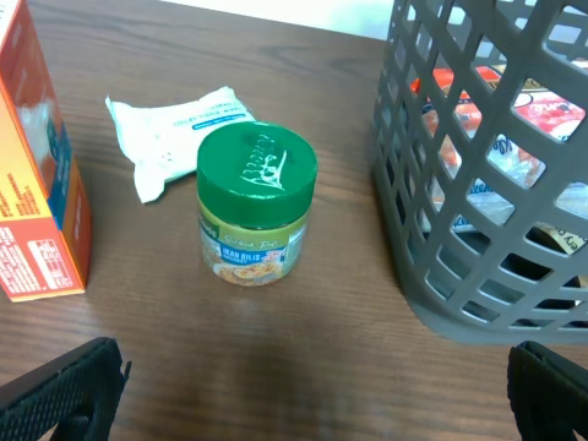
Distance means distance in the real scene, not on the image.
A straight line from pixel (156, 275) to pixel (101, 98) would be 8.3 inches long.
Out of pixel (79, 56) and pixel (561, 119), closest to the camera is pixel (561, 119).
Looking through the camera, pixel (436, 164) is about 7.9 inches away.
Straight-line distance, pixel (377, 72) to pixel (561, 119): 12.7 inches.
